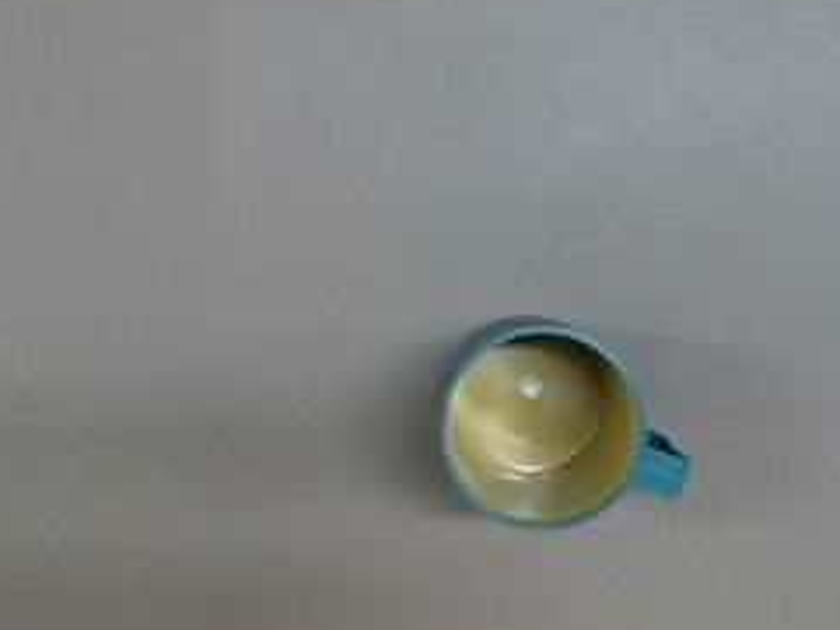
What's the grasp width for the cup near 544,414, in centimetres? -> Roughly 9.5 centimetres.
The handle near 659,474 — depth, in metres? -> That's 0.562 metres.
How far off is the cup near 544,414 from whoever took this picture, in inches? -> Depth: 24.7 inches.
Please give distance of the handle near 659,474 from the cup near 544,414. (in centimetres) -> 8.2 centimetres or so.
